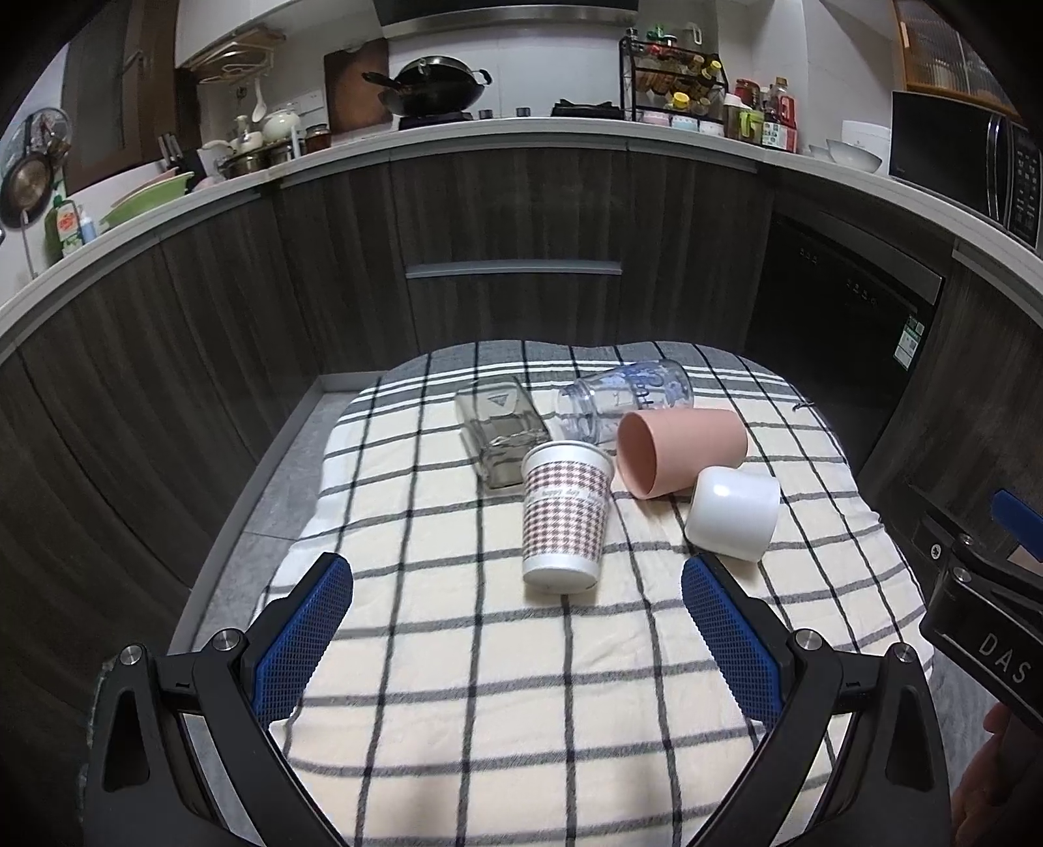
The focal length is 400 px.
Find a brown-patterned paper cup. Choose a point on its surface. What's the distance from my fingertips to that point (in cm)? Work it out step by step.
Where the fingertips would meet: at (515, 546), depth ≈ 13.1 cm
Brown-patterned paper cup: at (566, 474), depth ≈ 27.2 cm
Forward = object depth - fingertip depth = 27.2 - 13.1 = 14.1 cm
Right of the fingertips ≈ 3.5 cm
Down from the fingertips ≈ -1.3 cm
Distance = √(forward² + right² + down²) = √(14.1² + 3.5² + (-1.3)²) = 14.6 cm
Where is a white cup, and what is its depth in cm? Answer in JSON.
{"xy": [733, 516], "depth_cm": 25.0}
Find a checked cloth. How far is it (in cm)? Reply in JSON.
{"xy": [469, 707], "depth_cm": 21.0}
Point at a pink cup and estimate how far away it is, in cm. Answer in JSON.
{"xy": [664, 448], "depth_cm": 28.8}
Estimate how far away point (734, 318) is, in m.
1.011
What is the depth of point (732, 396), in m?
0.435
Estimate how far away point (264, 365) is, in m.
0.949
